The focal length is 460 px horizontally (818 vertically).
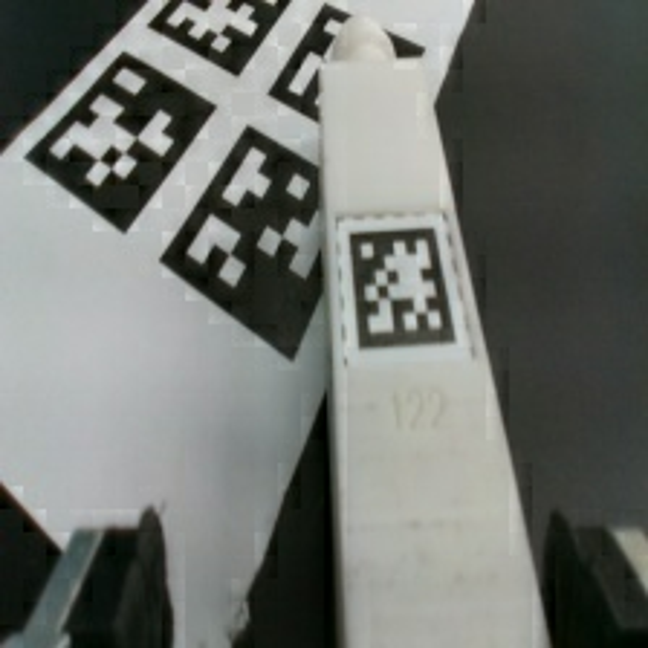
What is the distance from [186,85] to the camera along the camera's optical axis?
18.1 centimetres

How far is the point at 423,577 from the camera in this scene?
0.234 ft

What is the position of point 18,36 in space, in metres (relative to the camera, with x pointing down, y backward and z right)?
(-0.069, -0.197, -0.134)

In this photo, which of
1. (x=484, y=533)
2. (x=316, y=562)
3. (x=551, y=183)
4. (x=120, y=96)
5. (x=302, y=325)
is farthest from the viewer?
(x=120, y=96)

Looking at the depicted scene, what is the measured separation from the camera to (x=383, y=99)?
0.407 feet

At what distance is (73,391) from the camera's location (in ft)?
0.404

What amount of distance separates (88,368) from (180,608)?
0.051m

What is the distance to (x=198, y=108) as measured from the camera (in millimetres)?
175

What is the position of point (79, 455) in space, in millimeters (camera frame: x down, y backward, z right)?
(19, -116, -63)

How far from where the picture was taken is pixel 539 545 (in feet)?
0.349

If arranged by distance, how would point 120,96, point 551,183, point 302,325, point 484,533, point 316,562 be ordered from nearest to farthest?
point 484,533 < point 316,562 < point 302,325 < point 551,183 < point 120,96

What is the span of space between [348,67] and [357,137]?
0.061 ft

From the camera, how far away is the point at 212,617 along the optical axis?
100mm

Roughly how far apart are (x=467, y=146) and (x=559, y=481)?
78 millimetres

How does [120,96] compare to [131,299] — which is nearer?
[131,299]

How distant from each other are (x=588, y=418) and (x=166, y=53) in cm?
17.1

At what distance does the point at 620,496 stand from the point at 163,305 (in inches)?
4.91

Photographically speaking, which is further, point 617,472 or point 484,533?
point 617,472

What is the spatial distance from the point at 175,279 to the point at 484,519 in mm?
100

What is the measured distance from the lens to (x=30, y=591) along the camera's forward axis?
102mm

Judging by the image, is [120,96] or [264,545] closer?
[264,545]

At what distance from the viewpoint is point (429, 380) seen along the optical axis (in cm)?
8.7

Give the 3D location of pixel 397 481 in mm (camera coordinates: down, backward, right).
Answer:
(16, -78, 12)
